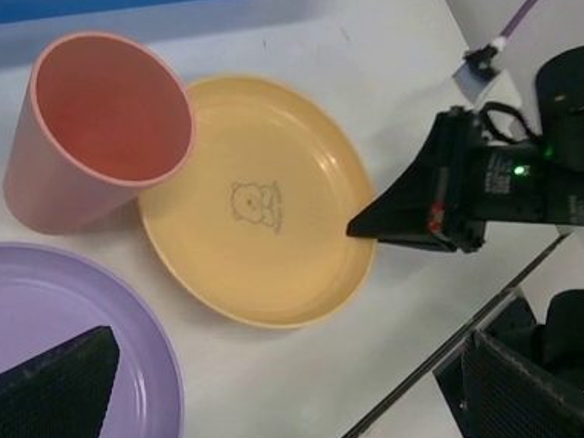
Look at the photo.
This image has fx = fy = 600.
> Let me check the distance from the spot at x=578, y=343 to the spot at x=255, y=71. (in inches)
approx. 15.0 inches
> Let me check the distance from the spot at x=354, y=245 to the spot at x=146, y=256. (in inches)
approx. 7.2 inches
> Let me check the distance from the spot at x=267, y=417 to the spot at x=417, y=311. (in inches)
approx. 8.2 inches
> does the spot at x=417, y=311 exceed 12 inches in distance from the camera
yes
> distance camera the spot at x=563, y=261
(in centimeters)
approx. 78.4 centimeters
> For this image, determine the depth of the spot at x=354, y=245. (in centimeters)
approx. 52.8 centimeters
